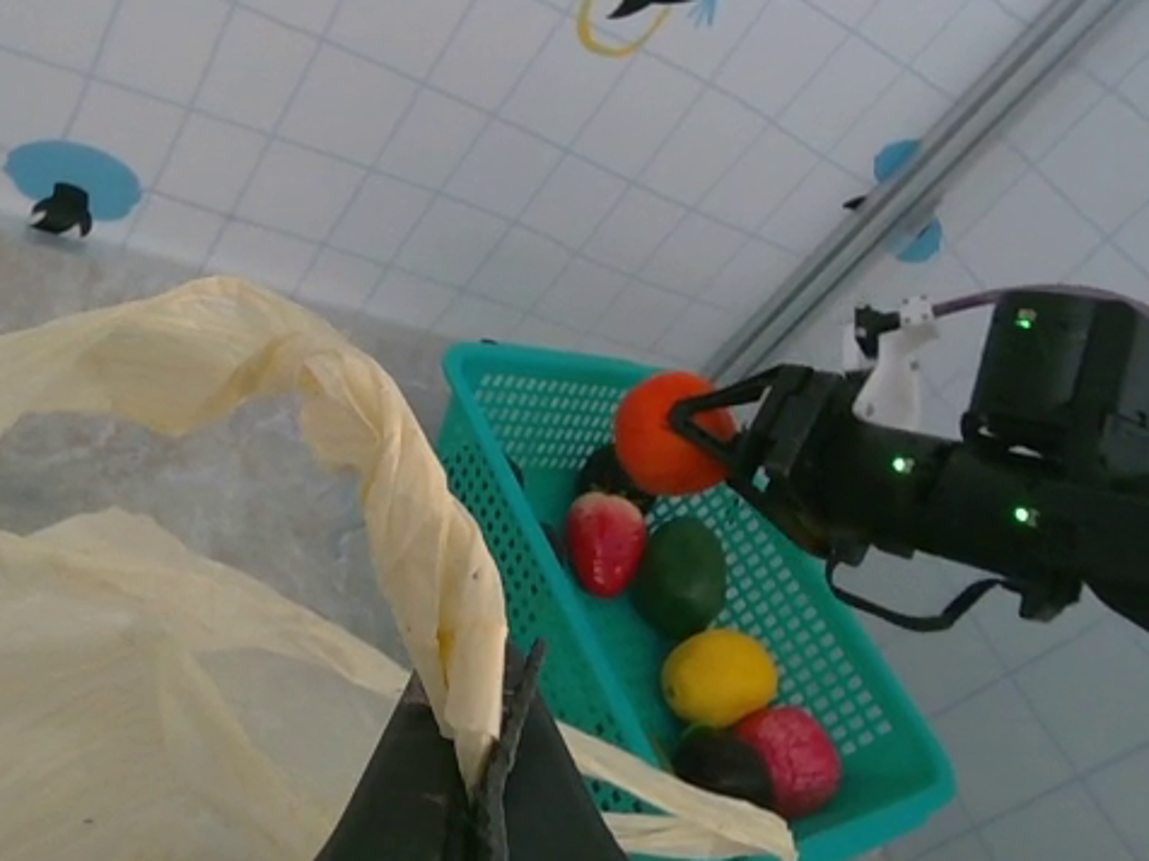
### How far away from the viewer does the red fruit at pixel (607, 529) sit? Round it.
Around 66 centimetres.

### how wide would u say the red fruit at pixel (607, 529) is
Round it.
I'd say 5 centimetres.

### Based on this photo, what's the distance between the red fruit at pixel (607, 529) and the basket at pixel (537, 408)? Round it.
approx 10 centimetres

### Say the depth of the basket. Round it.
Somewhere near 69 centimetres.

